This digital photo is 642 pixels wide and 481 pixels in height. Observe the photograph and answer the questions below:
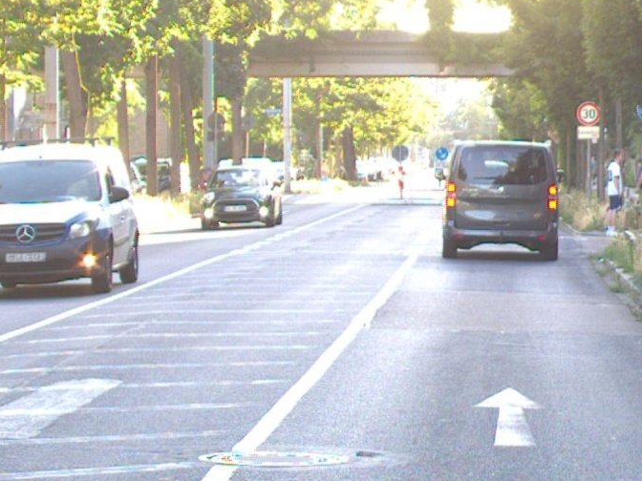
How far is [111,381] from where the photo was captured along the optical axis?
23.1m

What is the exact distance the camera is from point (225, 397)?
2150 cm

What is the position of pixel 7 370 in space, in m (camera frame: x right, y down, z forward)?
(-2.31, 0.96, 24.30)

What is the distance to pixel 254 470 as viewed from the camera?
16.4 metres

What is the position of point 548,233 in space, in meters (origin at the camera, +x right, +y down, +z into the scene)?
(3.58, -0.11, 51.26)

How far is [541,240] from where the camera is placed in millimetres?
51251

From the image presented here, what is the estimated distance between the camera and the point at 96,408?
20280mm

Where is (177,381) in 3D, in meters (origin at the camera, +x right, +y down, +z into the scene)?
(-1.02, 0.99, 23.25)

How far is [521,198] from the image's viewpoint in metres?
51.2

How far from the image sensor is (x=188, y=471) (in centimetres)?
1635

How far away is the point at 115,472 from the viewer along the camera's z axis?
1629 centimetres

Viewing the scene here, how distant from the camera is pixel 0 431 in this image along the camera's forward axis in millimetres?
18772

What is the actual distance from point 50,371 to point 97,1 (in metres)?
43.1
